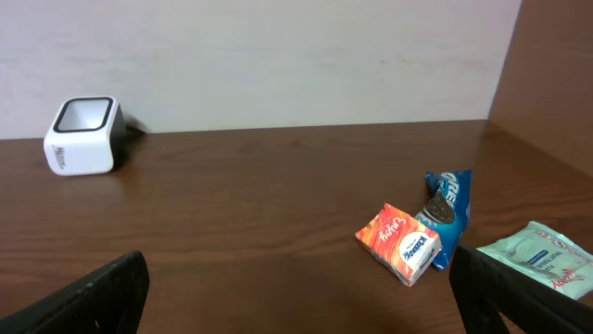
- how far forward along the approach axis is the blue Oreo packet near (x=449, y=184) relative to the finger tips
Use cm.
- 26.9 cm.
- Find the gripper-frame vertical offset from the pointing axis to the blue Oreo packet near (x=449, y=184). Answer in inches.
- Down: 4.3 in.
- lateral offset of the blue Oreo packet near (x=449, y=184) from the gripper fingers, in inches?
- Right: 7.8 in.
